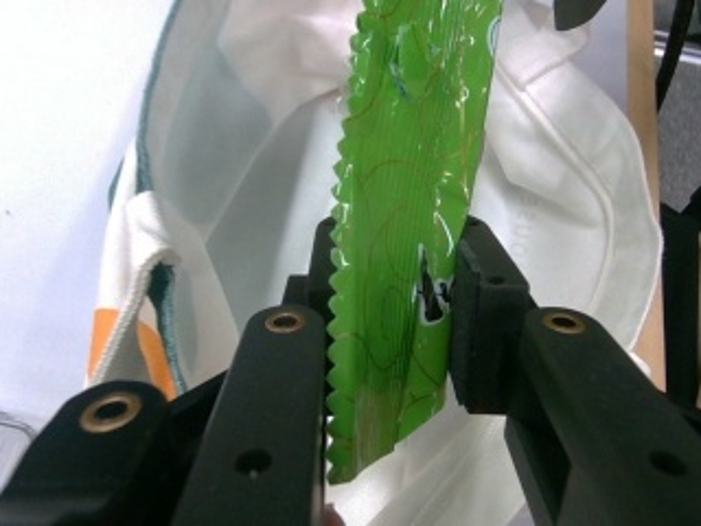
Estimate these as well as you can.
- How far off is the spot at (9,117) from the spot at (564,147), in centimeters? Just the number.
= 33.6
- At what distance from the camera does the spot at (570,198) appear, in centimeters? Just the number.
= 23.1
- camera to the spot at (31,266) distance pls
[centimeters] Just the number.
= 27.4
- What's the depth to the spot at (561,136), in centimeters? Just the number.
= 22.4
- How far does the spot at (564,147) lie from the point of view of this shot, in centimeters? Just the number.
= 22.4
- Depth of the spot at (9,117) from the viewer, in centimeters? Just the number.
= 31.1
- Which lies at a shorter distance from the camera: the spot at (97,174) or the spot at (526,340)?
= spot at (526,340)
